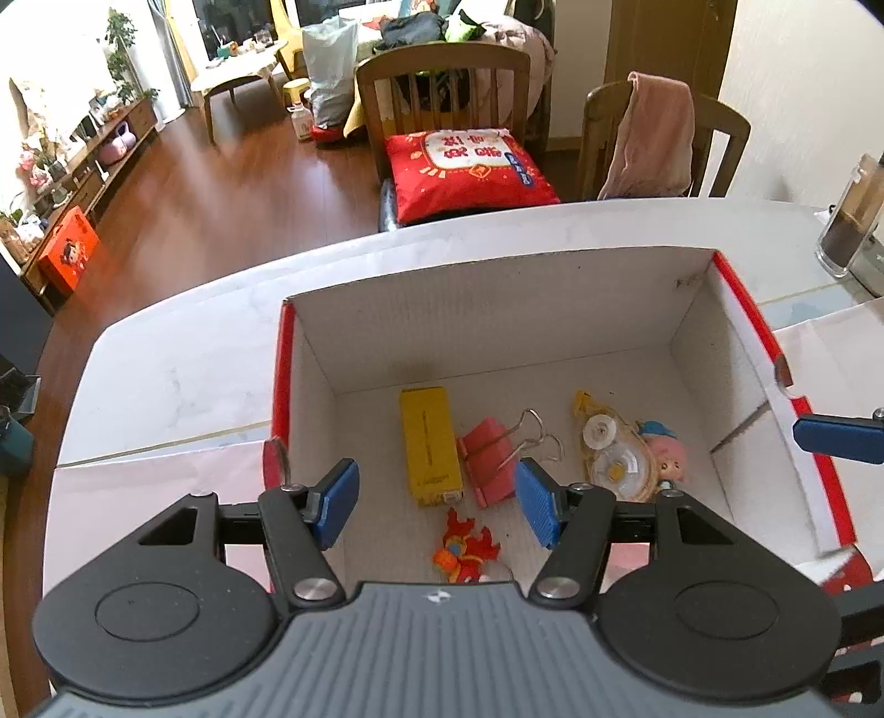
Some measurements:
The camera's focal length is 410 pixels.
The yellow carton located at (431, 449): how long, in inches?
Probably 2.9 inches.
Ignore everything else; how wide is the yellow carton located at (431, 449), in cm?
I'd estimate 3.0 centimeters.
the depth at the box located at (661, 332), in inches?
About 11.4 inches from the camera.
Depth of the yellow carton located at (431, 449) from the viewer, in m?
Looks like 0.244 meters.
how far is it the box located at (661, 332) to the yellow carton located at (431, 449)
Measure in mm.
~200 millimeters
